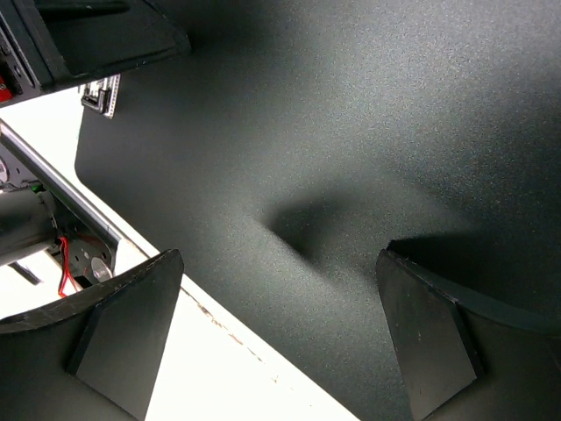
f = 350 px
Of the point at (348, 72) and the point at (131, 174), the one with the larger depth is the point at (131, 174).
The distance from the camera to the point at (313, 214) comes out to 6 inches.
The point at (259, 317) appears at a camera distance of 8 inches.
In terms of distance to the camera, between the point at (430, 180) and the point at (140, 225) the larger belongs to the point at (140, 225).
